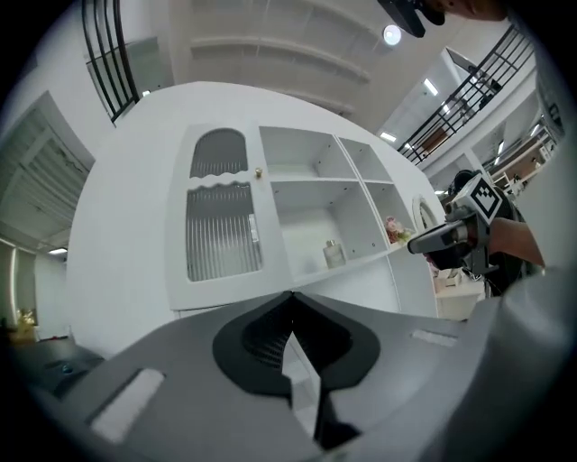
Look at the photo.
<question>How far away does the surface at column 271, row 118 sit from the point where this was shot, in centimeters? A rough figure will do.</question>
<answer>90 cm</answer>
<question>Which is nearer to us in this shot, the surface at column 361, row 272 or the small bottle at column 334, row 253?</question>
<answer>the small bottle at column 334, row 253</answer>
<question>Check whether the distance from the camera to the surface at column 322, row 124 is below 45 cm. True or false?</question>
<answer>false</answer>
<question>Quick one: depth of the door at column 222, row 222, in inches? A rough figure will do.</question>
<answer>13 in</answer>
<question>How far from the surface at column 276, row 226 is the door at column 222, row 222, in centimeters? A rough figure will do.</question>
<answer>14 cm</answer>
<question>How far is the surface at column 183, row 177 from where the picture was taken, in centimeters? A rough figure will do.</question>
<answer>33 cm</answer>
